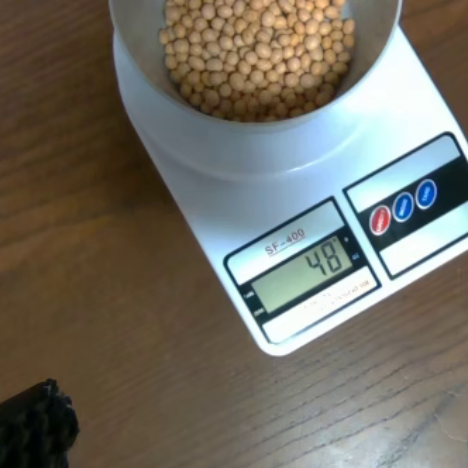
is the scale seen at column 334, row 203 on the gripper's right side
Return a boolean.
true
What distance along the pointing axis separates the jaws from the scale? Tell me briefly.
16.0 cm in the pointing direction.
